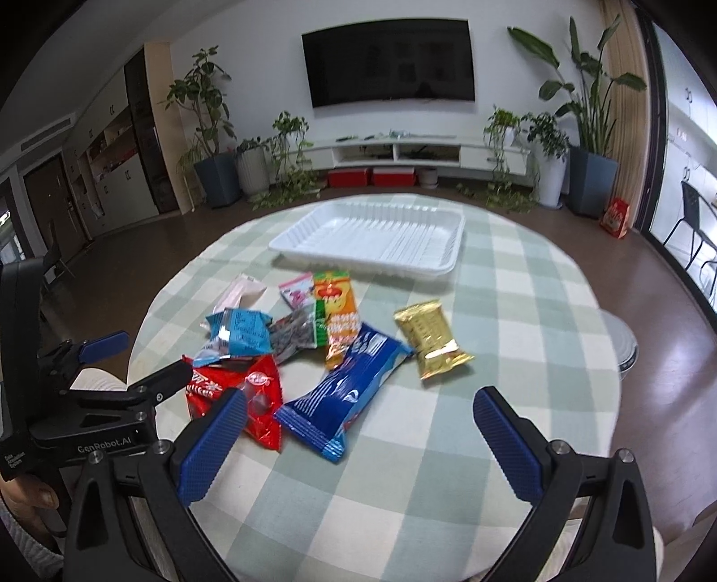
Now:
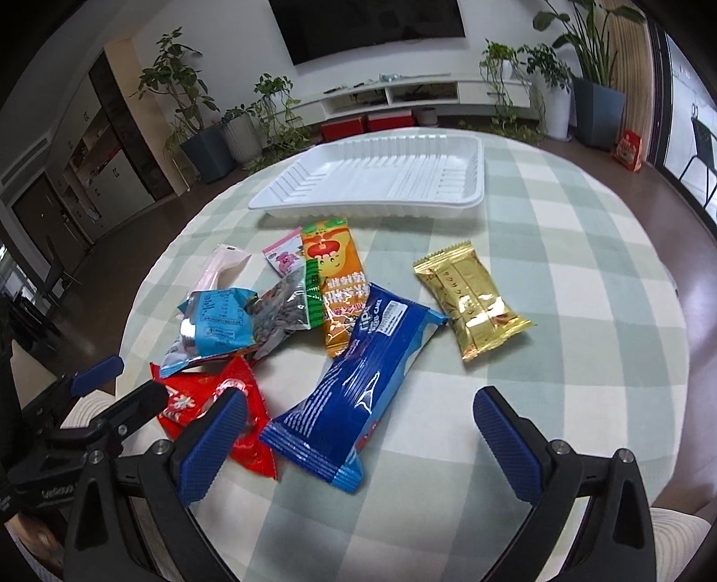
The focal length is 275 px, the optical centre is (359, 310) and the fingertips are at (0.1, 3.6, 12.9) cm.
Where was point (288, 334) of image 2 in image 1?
[298, 350]
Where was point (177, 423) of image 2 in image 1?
[209, 399]
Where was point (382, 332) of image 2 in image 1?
[367, 354]
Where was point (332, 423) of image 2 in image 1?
[328, 409]
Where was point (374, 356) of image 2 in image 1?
[360, 369]
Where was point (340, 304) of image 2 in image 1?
[338, 334]
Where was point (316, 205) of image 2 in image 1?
[324, 256]
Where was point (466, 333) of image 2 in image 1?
[425, 362]
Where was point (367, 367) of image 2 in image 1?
[355, 375]
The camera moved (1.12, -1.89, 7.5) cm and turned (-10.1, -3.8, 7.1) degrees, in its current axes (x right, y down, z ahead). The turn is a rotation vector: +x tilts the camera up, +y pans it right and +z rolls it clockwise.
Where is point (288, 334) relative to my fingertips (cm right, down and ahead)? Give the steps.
Match in image 1: (298, 350)
Lens distortion: small
With the camera's turn undone = (298, 350) rotated by (10.1, 3.8, -7.1) degrees = (320, 307)
Shift in x = 320 - 288 = 32 px
Pixels from centre = 320 - 359 = -39 px
Depth = (focal length * move right - pixels from centre * move ahead) / shift = (275 * 1.12 - (-39) * 7.5) / 32 = (308 - (-292.5)) / 32 = 600.5 / 32 = 18.8 cm
Right of the camera ~ -5.0 cm
Down from the camera ~ 1.7 cm
Offset = (right, down, depth) - fingertips = (-5.0, 1.7, 18.8) - (0.1, 3.6, 12.9) = (-5.1, -1.9, 5.9) cm
Would closing now pinch that exact spot? no
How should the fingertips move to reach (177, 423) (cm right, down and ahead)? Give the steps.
Match in image 1: (209, 399)
Lens distortion: too large to triangulate
Depth ~ 14.1 cm
Right of the camera ~ -12.0 cm
Down from the camera ~ 7.4 cm
Offset = (right, down, depth) - fingertips = (-12.0, 7.4, 14.1) - (0.1, 3.6, 12.9) = (-12.1, 3.8, 1.2) cm
Would closing now pinch that exact spot? no
